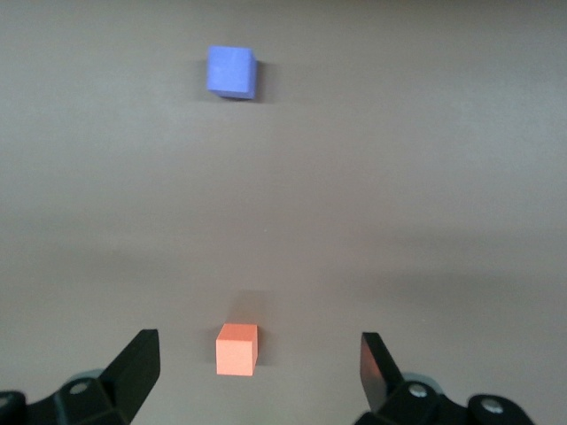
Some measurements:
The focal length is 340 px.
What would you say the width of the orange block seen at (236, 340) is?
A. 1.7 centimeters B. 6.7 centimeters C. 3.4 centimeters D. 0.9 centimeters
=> B
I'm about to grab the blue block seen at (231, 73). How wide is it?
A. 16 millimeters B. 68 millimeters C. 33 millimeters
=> B
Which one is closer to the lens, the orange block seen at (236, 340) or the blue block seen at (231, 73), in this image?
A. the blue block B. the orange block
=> A
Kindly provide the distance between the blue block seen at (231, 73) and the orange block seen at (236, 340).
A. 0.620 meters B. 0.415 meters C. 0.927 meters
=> B
